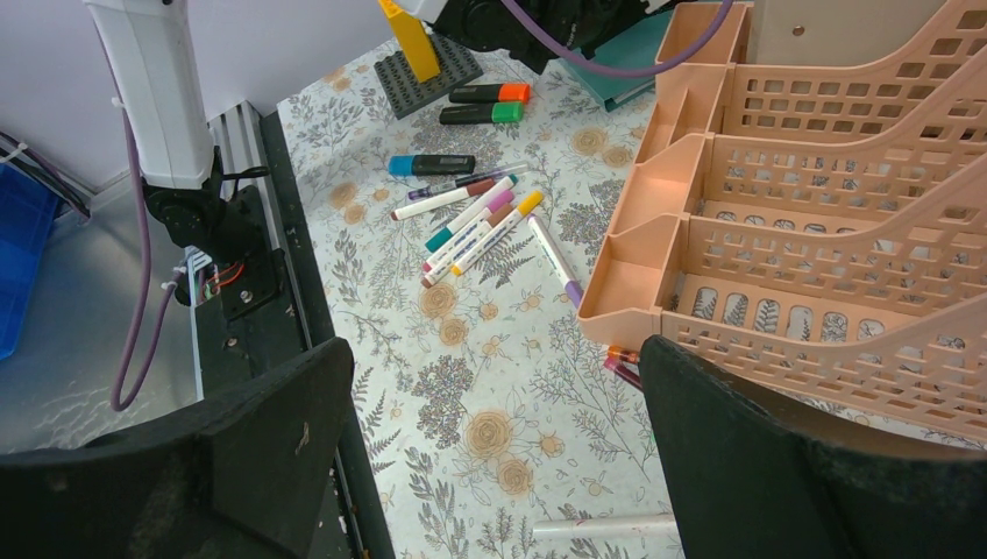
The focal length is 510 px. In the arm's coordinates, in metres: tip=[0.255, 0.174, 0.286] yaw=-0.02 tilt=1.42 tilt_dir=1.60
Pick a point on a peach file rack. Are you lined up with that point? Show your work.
Peach file rack: at (793, 253)
Spot straight below the gripper: (605, 489)
Offset right in the picture: about 0.157 m
Offset up in the picture: about 0.143 m
Picture right, in the arm's axes = (cos(yaw), sin(yaw)) = (cos(-0.02), sin(-0.02)) = (1.000, -0.020)
Picture up, in the arm's axes = (-sin(yaw), cos(yaw)) = (0.020, 1.000)
Move = offset right * picture right + offset up * picture up = 0.157 * (1.000, -0.020) + 0.143 * (0.020, 1.000) = (0.160, 0.140) m
New position = tip + move = (0.255, 0.174) + (0.160, 0.140) = (0.415, 0.314) m
Length of the move = sqrt(0.160^2 + 0.140^2) = 0.213 m
Lined up (within 0.02 m)? 0.213 >= 0.02, so no
